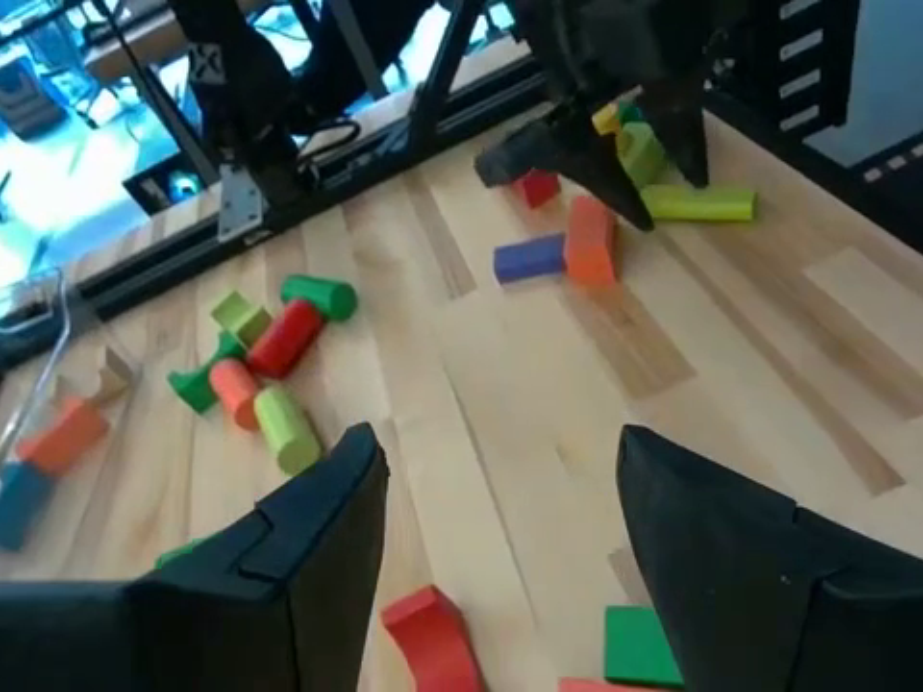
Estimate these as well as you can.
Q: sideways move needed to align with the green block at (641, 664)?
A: 70 millimeters to the right
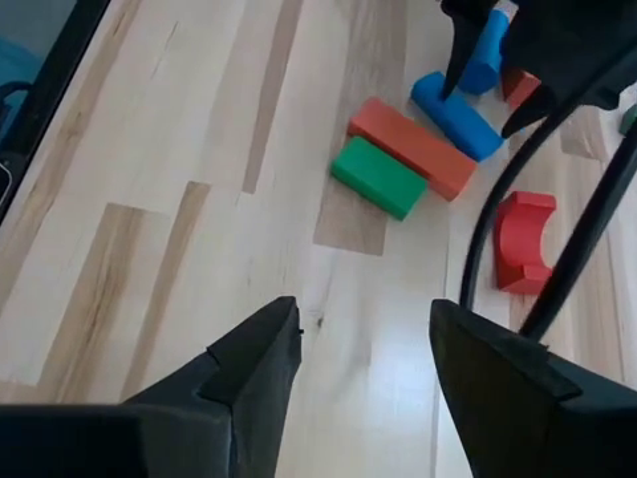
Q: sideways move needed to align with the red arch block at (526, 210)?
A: 119 millimeters to the right
